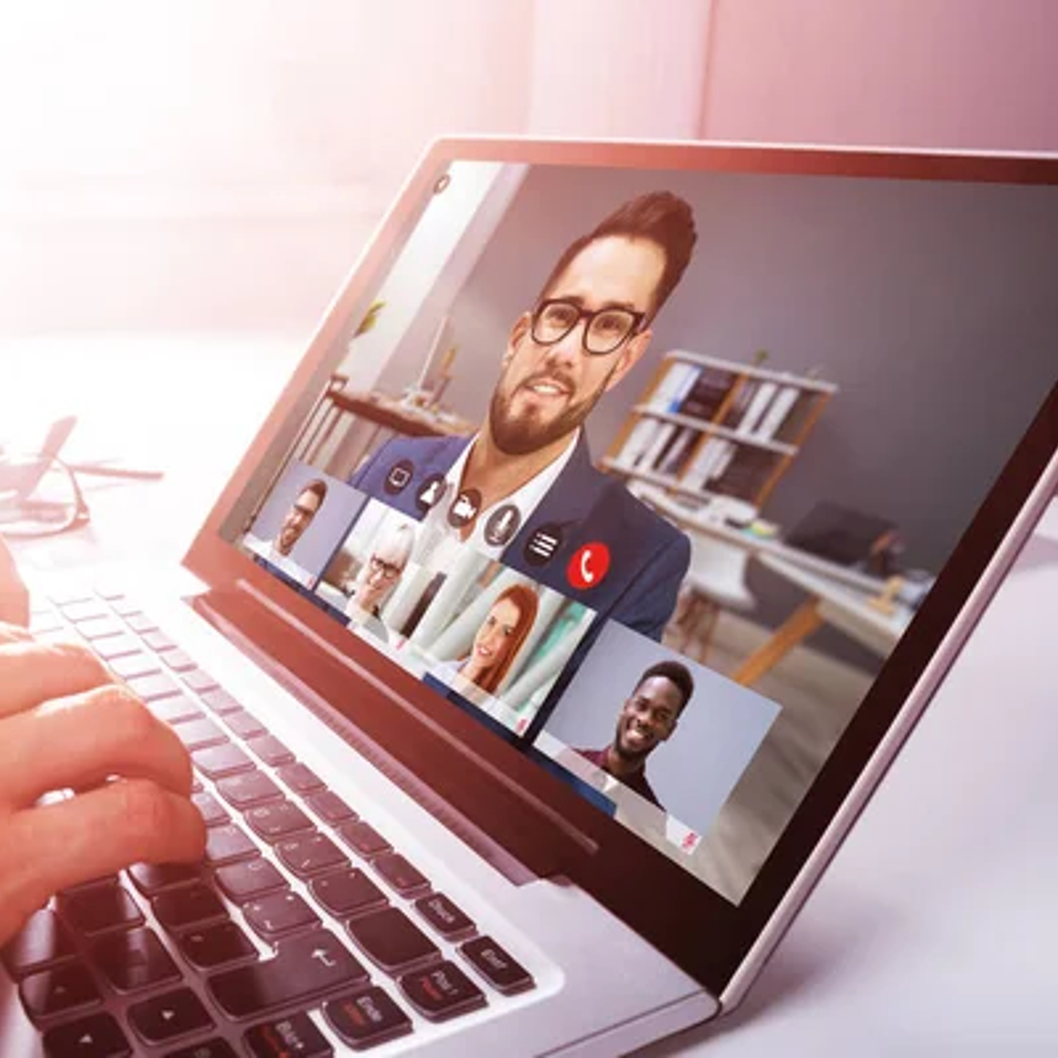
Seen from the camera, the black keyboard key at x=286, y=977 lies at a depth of 305 millimetres.
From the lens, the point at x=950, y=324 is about 337 millimetres away.
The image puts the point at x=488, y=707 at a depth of 380 millimetres.
